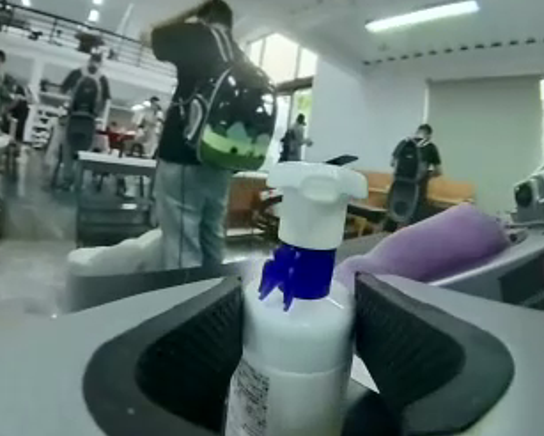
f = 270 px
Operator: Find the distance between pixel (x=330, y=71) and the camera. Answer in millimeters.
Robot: 4736mm
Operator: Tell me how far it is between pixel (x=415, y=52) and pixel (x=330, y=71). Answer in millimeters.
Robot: 1875mm
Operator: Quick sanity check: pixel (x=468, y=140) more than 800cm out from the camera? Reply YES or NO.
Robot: NO
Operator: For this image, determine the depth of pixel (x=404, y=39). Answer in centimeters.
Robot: 294.8cm
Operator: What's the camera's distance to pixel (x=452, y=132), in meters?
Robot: 3.379m
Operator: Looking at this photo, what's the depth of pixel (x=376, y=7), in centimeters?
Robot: 230.6cm
